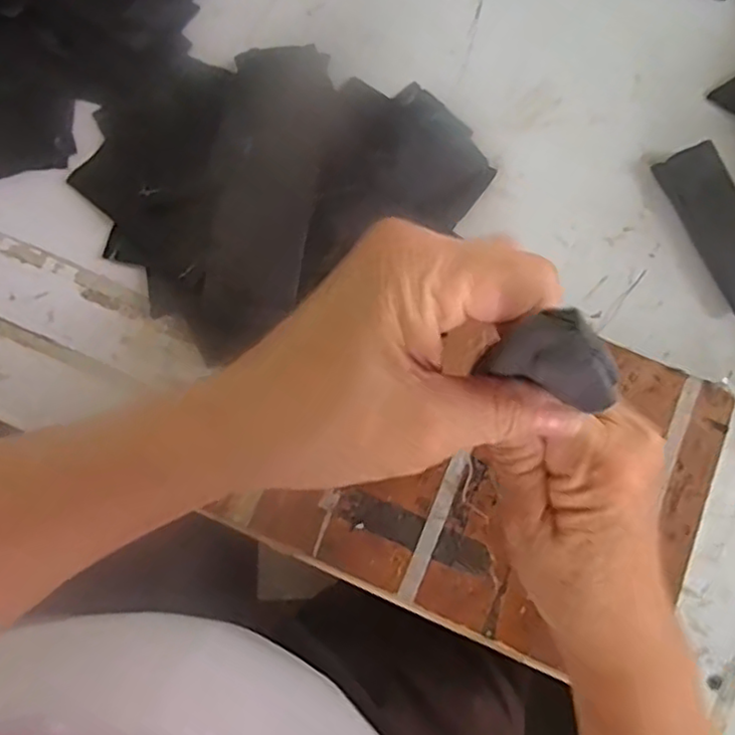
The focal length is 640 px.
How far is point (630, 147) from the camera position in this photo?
41.1cm

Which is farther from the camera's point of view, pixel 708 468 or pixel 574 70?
pixel 574 70

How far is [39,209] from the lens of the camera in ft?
1.304

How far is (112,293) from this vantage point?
15.46 inches

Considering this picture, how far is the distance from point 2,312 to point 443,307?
1.082 ft

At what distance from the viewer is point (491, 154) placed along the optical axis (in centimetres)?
40.8

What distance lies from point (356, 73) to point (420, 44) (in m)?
0.051

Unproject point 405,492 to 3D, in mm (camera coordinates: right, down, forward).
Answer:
(21, 68, 361)

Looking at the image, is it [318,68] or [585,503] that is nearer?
[585,503]

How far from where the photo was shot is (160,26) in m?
0.413

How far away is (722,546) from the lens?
1.211ft

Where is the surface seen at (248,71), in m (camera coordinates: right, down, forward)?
(-0.077, -0.192, 0.404)

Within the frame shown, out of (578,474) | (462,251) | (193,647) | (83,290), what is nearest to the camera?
(462,251)

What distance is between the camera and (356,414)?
169 millimetres

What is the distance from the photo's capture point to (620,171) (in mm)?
407

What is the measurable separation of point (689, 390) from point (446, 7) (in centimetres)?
30.1

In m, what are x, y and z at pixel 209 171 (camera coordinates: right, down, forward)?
(-0.097, -0.121, 0.388)

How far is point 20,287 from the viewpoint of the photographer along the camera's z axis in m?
0.392

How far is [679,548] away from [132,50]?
1.474 ft

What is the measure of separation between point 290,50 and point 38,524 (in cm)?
33.0

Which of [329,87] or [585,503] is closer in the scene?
[585,503]

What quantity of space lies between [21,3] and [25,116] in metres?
0.075

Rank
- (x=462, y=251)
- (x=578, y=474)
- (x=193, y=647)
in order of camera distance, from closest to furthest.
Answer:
(x=462, y=251) → (x=578, y=474) → (x=193, y=647)
